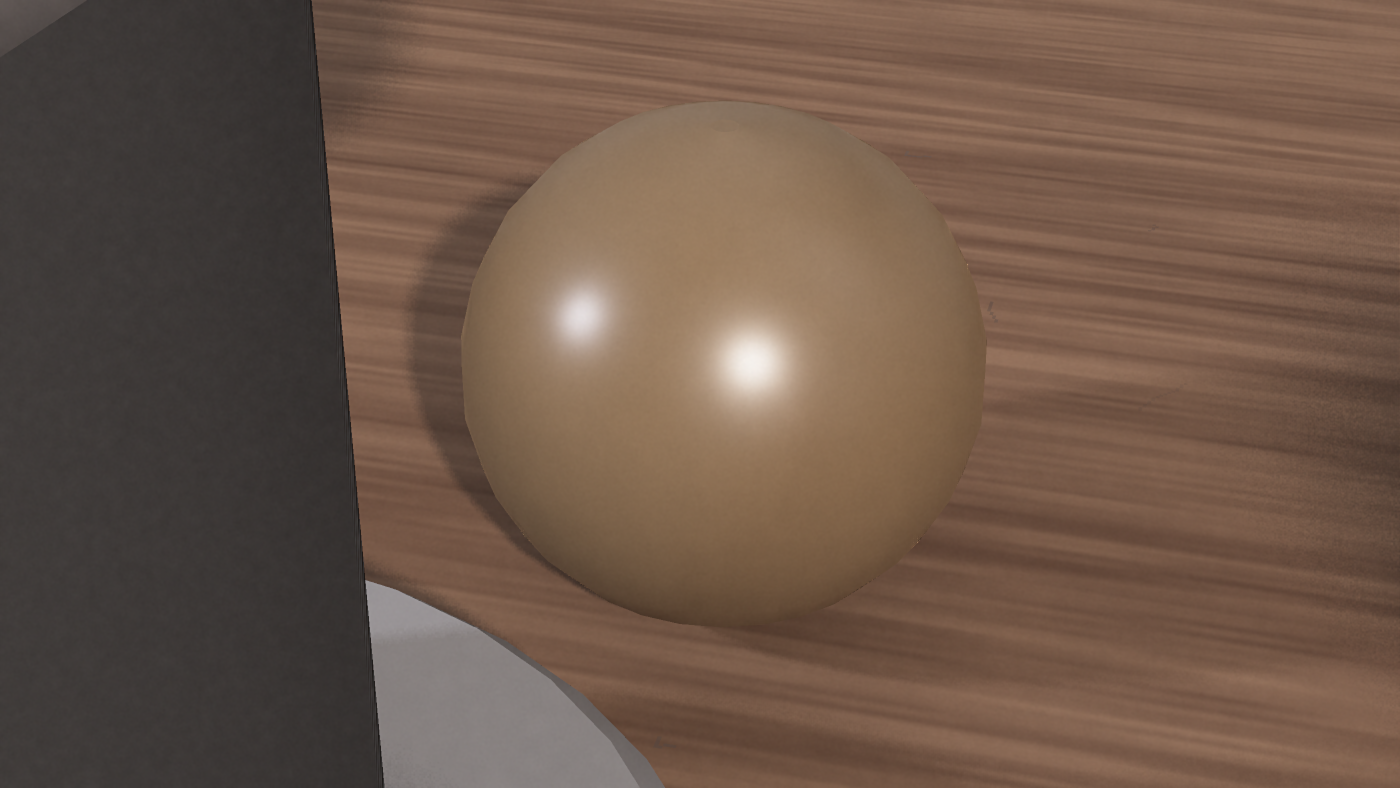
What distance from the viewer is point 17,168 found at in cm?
13.5

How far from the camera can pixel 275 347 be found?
161mm

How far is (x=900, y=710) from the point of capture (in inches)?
11.62

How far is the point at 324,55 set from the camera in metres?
0.47

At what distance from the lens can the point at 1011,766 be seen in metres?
0.29

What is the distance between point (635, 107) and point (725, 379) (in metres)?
0.18

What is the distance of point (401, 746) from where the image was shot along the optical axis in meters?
0.24

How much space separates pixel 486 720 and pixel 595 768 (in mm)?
13

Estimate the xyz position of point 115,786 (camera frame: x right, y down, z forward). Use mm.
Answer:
(-39, 26, 159)

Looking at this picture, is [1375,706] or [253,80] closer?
[253,80]

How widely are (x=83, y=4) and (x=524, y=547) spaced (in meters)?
0.20

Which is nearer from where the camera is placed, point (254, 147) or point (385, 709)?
point (254, 147)

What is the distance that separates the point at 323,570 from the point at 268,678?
0.01 meters

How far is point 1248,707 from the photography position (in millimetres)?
296

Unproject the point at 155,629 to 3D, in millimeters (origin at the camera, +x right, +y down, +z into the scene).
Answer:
(-36, 16, 156)

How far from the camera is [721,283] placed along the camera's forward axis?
269mm

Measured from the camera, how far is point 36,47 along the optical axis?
13.3 centimetres

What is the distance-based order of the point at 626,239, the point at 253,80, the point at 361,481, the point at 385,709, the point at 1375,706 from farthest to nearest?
the point at 361,481 > the point at 1375,706 > the point at 626,239 > the point at 385,709 > the point at 253,80

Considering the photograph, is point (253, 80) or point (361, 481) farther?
point (361, 481)

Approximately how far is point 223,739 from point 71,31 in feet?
0.18

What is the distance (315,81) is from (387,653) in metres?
0.09

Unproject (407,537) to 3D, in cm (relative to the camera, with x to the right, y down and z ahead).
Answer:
(-4.0, 2.0, 32.7)

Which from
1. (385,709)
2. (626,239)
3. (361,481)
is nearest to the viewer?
(385,709)
